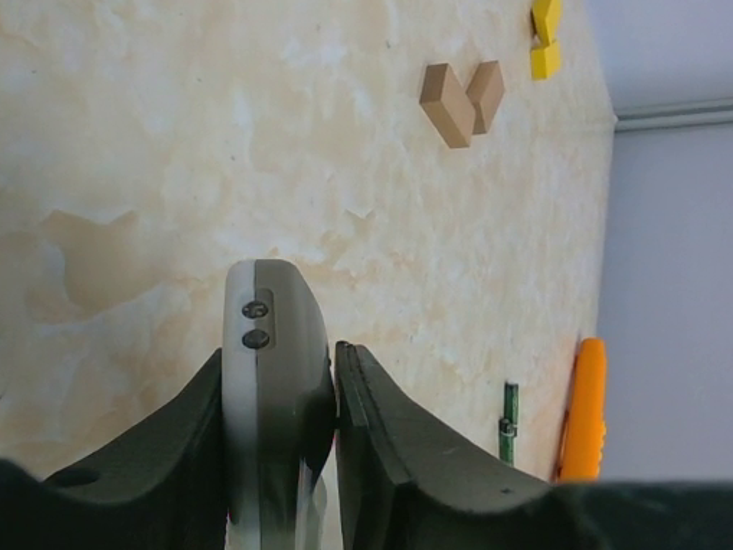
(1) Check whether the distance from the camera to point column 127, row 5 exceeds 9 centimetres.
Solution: Yes
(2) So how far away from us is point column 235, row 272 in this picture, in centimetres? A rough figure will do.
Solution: It's roughly 13 centimetres from the lens.
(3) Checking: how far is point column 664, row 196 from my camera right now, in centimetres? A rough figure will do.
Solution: Looks like 93 centimetres.
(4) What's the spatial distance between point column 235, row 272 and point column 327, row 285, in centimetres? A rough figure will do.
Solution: 15 centimetres
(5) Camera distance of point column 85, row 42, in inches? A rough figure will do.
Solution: Approximately 6 inches.
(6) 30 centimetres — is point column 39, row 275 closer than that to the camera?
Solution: Yes
